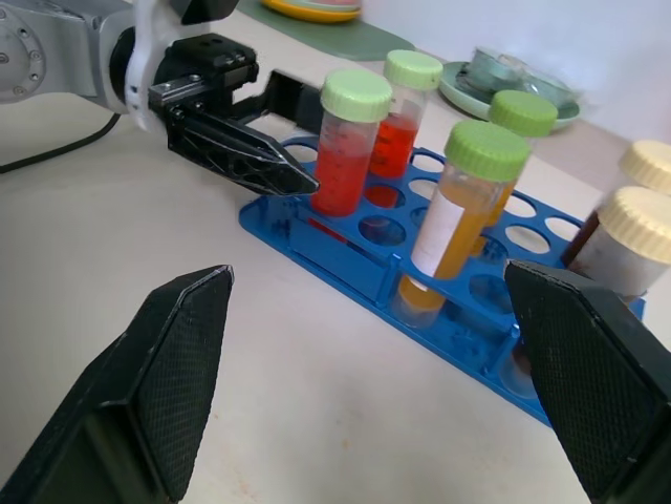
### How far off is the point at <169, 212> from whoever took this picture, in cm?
28.6

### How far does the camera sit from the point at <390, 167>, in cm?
27.9

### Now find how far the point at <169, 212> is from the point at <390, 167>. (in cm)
15.5

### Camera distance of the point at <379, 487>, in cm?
17.8

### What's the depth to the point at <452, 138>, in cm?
18.0

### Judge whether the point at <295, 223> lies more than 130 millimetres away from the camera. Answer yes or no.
Yes

